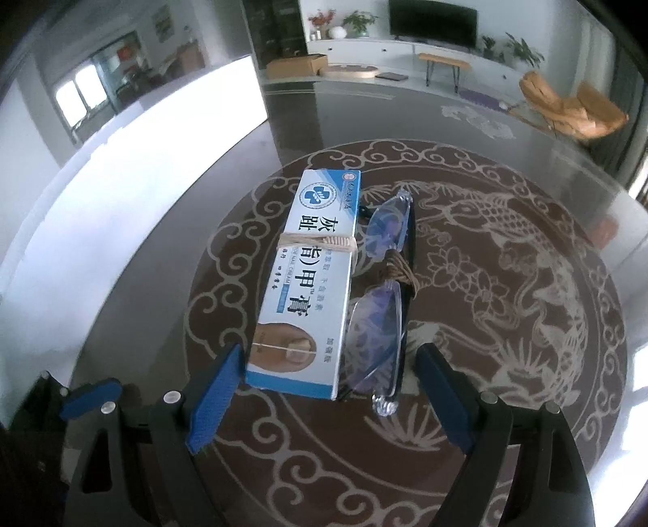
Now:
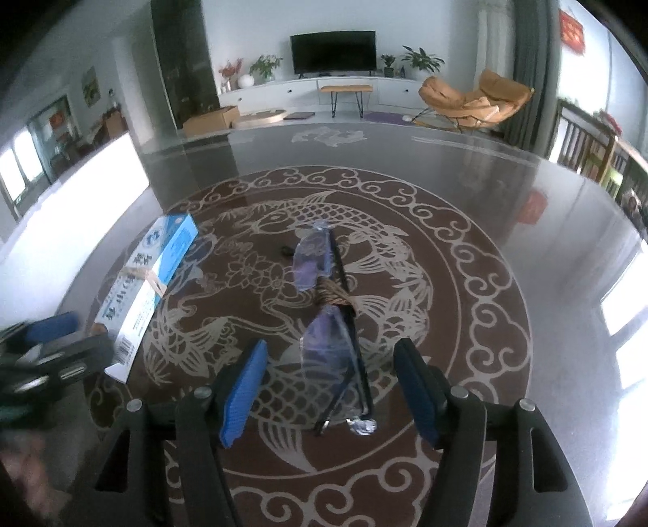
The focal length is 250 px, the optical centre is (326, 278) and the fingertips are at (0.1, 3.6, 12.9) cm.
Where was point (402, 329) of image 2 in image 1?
[570, 364]
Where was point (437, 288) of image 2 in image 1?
[590, 332]
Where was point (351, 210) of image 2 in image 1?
[532, 226]
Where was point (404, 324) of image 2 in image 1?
[571, 360]
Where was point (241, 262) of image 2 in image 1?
[444, 257]
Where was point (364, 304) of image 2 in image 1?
[550, 335]
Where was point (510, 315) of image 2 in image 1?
[620, 367]
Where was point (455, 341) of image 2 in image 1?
[593, 382]
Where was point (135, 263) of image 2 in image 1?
[305, 229]
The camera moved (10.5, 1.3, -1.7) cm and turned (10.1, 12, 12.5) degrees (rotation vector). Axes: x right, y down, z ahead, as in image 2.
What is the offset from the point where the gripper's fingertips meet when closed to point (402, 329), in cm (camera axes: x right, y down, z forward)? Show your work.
Match in image 1: (570, 364)
Lens distortion: too large to triangulate
Depth ~ 13.8 cm
Right of the camera ~ 4.4 cm
Down from the camera ~ 3.0 cm
From the fingertips = (right, down, depth) - fingertips = (4.4, 3.0, 13.8) - (0.1, 3.6, 12.9) = (4.3, -0.6, 0.9) cm
If I closed now, would that point be between the fingertips? maybe
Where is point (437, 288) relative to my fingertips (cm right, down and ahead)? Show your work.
Match in image 1: (590, 332)
Lens distortion: too large to triangulate
Depth ~ 15.4 cm
Right of the camera ~ 7.3 cm
Down from the camera ~ 0.7 cm
From the fingertips = (right, down, depth) - fingertips = (7.3, 0.7, 15.4) - (0.1, 3.6, 12.9) = (7.2, -2.9, 2.5) cm
If I closed now, would that point be between the fingertips? no
